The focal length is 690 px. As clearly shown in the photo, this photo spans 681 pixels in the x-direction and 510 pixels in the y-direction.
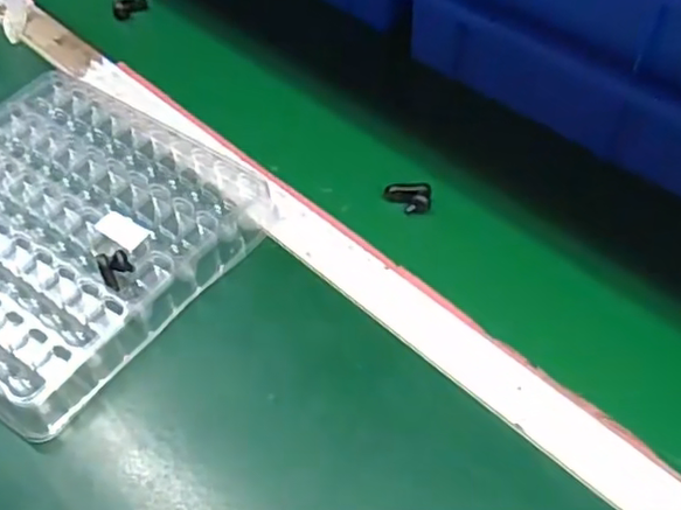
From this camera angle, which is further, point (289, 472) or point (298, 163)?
point (298, 163)

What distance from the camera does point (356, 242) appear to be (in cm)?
55.0

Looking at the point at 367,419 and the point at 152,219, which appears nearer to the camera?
the point at 367,419

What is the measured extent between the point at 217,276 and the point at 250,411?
11.2 cm

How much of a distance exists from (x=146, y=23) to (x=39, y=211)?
28.1 cm

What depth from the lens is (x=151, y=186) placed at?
21.63 inches

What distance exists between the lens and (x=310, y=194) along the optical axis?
0.58 meters

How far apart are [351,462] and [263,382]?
8.5 centimetres

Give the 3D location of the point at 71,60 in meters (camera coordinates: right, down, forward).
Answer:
(-0.261, -0.180, 0.690)

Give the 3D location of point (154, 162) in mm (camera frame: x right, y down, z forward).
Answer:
(-152, -70, 569)

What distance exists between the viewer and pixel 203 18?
0.75 meters

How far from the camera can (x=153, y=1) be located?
2.504 ft

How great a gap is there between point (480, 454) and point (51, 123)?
0.44m

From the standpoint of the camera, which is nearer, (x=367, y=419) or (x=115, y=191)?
(x=367, y=419)

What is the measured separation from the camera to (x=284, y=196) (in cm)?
57.0

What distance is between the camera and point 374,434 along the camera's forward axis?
0.45 metres

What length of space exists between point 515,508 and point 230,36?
0.53 metres

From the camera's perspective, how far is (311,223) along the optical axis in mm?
557

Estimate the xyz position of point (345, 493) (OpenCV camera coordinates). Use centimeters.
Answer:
(0.2, 15.3, 42.5)

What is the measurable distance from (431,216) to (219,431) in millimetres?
235

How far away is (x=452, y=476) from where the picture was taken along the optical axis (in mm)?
427

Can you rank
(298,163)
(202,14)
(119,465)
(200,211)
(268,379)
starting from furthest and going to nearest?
1. (202,14)
2. (298,163)
3. (200,211)
4. (268,379)
5. (119,465)

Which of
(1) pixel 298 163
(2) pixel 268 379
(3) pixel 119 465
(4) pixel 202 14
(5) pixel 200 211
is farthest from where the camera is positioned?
(4) pixel 202 14
